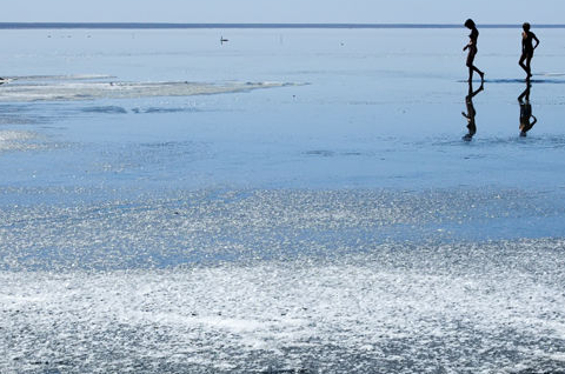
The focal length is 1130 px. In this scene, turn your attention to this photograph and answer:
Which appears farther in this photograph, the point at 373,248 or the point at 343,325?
the point at 373,248

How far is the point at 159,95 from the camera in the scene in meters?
25.7

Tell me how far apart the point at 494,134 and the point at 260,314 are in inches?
439

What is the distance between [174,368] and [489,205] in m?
5.60

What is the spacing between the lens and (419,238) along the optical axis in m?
8.64

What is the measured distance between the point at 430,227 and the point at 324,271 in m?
1.93

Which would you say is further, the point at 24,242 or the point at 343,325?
the point at 24,242

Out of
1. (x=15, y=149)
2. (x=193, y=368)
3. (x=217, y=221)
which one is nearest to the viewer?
(x=193, y=368)

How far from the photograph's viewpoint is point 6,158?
13.9m

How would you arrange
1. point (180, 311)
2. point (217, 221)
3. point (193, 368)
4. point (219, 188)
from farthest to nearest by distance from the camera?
point (219, 188), point (217, 221), point (180, 311), point (193, 368)

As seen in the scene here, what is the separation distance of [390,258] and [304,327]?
203cm

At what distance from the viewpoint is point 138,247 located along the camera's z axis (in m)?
8.19

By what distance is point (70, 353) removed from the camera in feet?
17.9

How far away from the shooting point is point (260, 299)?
258 inches

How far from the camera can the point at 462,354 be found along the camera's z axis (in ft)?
18.0

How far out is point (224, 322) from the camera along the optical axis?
6.00 m

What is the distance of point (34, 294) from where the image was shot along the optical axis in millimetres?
6667

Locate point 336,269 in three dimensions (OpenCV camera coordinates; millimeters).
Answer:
(354, 549, 7458)

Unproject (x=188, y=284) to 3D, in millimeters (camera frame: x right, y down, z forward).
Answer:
(-581, 602, 6962)

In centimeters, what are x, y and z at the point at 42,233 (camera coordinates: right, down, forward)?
(-188, 36, 880)

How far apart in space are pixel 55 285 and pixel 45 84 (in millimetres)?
24894

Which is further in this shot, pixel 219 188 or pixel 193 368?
pixel 219 188

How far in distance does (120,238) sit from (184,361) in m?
3.38
